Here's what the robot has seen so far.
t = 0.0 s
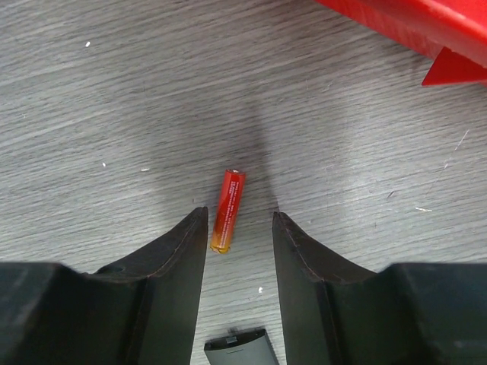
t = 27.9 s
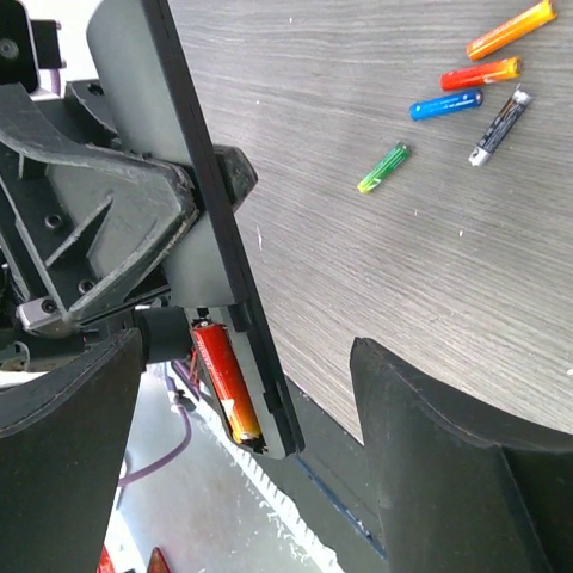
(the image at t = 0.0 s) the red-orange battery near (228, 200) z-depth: 14.4cm
